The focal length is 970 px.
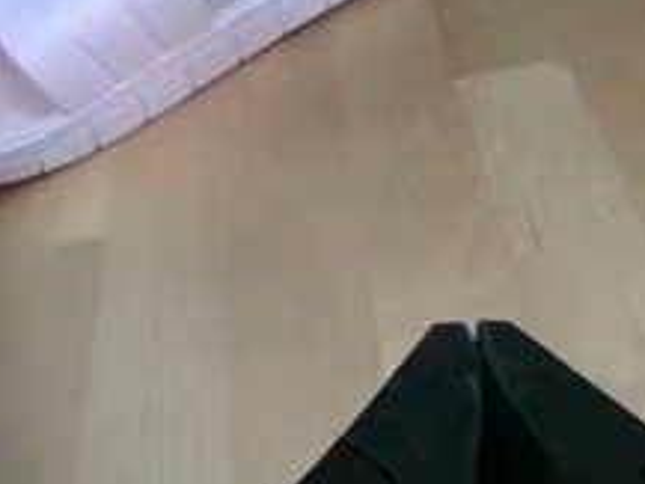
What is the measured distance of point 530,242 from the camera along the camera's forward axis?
0.329 metres

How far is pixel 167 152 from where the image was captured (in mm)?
401

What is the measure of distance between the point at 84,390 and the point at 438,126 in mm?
168

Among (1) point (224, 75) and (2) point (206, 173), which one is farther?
(1) point (224, 75)

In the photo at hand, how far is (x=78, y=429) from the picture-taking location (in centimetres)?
30.7

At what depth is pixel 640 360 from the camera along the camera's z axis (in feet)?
0.937

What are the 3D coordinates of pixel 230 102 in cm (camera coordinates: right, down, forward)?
(-3.9, -6.1, 42.0)

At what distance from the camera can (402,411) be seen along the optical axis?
80 mm

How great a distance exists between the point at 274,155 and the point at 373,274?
81mm

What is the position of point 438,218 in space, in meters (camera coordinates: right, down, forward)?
(0.042, -0.009, 0.345)

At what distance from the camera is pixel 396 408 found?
8.0 cm

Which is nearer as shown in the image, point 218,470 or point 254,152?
point 218,470

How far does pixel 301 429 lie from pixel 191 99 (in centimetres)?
18.8

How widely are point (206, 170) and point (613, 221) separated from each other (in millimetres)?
160

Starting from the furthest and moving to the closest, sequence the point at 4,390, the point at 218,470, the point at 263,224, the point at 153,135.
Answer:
the point at 153,135 > the point at 263,224 > the point at 4,390 > the point at 218,470

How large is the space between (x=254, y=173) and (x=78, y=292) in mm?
81

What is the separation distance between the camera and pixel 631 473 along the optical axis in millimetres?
67

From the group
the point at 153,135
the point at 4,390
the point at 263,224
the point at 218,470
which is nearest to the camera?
the point at 218,470

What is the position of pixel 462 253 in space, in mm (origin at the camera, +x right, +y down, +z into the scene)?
(48, 4, 330)

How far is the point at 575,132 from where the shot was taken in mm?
365

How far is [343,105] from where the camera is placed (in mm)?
405

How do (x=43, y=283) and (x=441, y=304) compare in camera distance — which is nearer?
(x=441, y=304)

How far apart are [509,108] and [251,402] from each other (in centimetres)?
16.3
